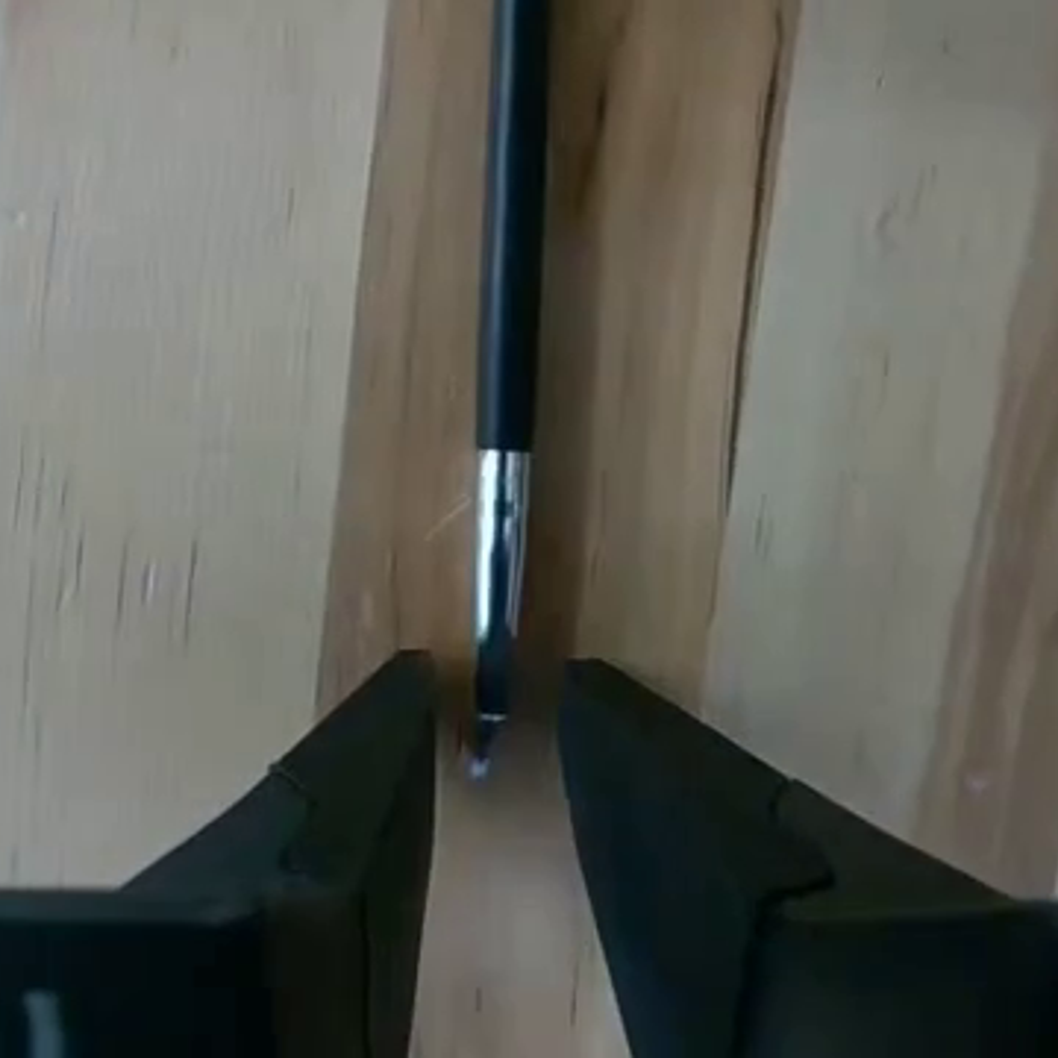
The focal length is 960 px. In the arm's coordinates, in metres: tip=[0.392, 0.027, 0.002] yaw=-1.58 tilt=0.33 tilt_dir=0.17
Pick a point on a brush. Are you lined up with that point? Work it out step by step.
Brush: pixel (506, 351)
Where the gripper would land: (517, 705)
Offset right in the picture ≈ -0.001 m
Offset up in the picture ≈ 0.039 m
Picture right, in the arm's axes = (cos(yaw), sin(yaw)) = (cos(-1.58), sin(-1.58)) = (-0.009, -1.000)
Picture up, in the arm's axes = (-sin(yaw), cos(yaw)) = (1.000, -0.009)
Move = offset right * picture right + offset up * picture up = -0.001 * (-0.009, -1.000) + 0.039 * (1.000, -0.009) = (0.039, 0.001) m
Goal = tip + move = (0.392, 0.027) + (0.039, 0.001) = (0.431, 0.028) m
Length of the move = sqrt(0.039^2 + 0.001^2) = 0.039 m
Lined up (within 0.02 m)? 0.039 >= 0.02, so no
